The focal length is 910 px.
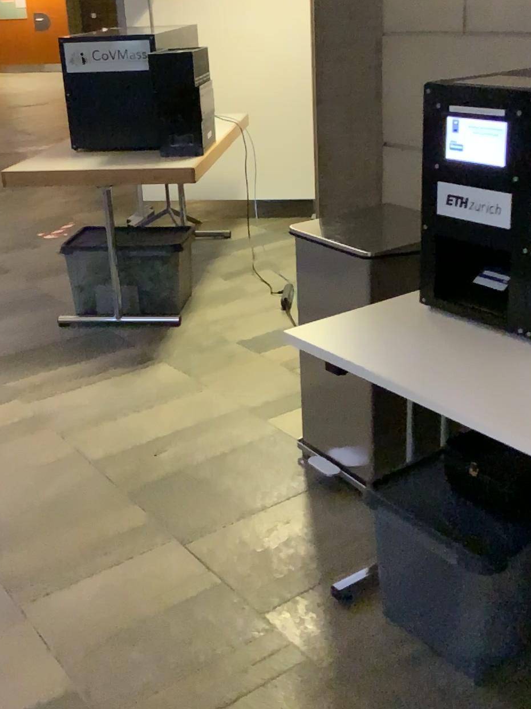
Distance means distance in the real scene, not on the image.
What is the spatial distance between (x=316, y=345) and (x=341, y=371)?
0.29 feet

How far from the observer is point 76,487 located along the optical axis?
9.29 feet

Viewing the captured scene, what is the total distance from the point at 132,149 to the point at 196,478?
1.76 m

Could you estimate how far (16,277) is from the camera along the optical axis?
4.80 metres

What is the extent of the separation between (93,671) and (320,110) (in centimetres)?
212

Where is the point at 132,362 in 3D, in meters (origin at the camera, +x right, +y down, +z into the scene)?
(-0.54, 0.03, 3.73)

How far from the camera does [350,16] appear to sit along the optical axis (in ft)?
10.3

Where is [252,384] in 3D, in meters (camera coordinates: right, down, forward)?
(-0.05, 0.11, 3.50)

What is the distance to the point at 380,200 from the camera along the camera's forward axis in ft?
11.1

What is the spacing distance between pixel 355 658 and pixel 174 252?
8.96 ft

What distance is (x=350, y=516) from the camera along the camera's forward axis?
2.65 metres

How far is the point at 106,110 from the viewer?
4.11 metres

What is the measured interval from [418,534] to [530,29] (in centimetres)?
157

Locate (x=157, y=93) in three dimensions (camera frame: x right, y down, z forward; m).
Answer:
(-0.48, -1.17, 4.00)

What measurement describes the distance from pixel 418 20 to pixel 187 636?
81.8 inches

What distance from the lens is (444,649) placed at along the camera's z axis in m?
2.07

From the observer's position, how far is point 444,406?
1.68 metres

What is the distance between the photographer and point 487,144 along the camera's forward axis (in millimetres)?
1854
